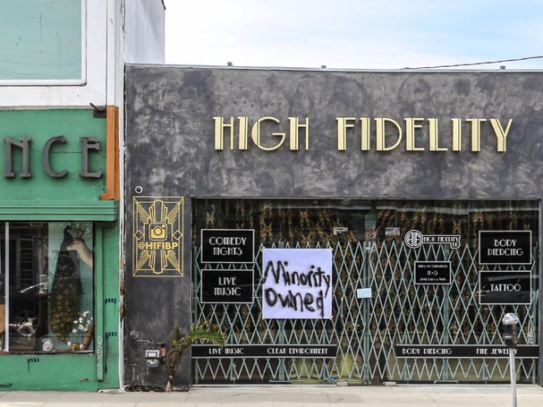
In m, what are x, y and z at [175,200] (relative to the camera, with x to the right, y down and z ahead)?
(-1.37, -0.04, 13.21)

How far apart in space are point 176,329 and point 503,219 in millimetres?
5024

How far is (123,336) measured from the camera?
13154 millimetres

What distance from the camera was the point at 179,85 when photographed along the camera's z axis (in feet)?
43.4

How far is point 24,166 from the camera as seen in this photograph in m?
12.9

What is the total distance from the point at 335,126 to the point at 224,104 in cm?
164

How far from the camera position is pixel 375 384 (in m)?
13.2

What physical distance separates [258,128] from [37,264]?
145 inches

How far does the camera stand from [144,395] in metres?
12.7

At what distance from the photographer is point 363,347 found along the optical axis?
1322 centimetres

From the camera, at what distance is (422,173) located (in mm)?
13097

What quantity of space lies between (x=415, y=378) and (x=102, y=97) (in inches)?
239

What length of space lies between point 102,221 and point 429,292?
4.82 metres

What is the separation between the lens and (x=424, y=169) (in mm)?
13101

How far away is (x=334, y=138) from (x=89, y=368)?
478 centimetres

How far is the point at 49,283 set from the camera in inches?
520

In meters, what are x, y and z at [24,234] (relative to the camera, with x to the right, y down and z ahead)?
(-3.50, 0.44, 13.27)

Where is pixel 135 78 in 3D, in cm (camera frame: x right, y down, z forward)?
(-195, -181, 1326)
